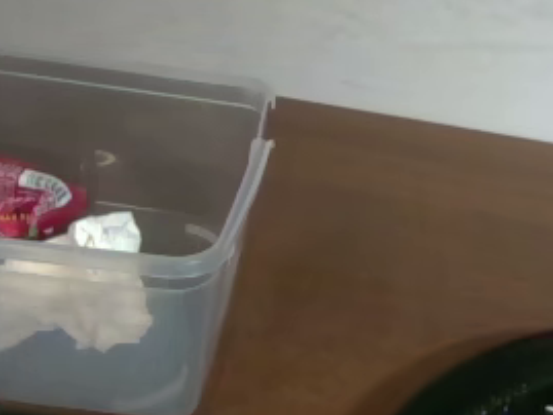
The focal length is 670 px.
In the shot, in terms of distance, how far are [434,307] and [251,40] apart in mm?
333

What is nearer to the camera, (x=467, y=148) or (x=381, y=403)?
(x=381, y=403)

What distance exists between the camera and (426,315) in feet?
1.26

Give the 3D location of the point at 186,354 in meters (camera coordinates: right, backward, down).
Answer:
(-0.036, -0.277, 0.059)

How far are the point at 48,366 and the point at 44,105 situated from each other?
18.6 centimetres

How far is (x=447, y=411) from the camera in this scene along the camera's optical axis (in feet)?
1.01

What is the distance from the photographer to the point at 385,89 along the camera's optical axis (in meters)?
0.61

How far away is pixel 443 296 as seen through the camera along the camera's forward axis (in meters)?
0.40

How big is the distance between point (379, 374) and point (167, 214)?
17.7cm

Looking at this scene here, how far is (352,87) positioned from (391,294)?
278 millimetres

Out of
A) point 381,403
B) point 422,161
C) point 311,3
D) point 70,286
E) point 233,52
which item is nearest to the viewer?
point 70,286

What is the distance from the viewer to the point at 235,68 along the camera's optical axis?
2.089ft

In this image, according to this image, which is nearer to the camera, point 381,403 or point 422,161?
point 381,403

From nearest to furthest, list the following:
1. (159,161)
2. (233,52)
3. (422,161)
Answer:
(159,161)
(422,161)
(233,52)

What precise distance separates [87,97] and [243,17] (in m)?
0.24

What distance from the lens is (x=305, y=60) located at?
0.62m

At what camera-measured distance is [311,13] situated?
0.59 m

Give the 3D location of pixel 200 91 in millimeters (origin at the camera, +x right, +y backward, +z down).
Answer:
(-43, -394, -68)

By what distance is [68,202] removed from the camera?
0.42 m

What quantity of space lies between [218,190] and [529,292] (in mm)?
206

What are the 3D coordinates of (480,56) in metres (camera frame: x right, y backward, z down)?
(0.182, -0.579, -0.135)

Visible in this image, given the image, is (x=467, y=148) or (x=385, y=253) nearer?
(x=385, y=253)

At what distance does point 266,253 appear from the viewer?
423mm
